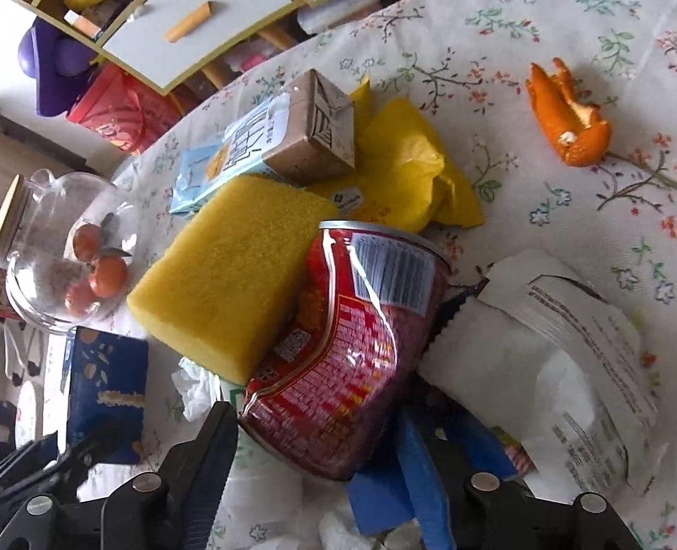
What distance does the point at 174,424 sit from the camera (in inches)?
8.38

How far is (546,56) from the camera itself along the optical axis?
163mm

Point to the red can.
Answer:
[345,340]

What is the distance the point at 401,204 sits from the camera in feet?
0.535

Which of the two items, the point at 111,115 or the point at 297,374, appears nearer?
the point at 297,374

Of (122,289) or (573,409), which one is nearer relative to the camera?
(573,409)

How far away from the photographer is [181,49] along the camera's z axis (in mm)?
582

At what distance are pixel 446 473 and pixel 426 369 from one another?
0.158 feet

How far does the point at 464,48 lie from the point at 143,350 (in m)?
0.324

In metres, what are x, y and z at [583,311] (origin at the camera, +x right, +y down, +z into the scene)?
(0.089, 0.011, 0.105)

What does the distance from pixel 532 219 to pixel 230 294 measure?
0.138 m

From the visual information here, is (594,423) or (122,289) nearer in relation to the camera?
(594,423)

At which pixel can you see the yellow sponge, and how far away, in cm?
[233,279], 13.9 cm

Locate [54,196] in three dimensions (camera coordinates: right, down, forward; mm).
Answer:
(-252, -77, 239)

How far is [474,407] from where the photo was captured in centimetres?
10.9

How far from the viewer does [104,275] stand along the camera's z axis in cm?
26.4

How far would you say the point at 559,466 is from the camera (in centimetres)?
9.3

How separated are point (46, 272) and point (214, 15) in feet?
1.924

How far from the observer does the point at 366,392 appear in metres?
0.107
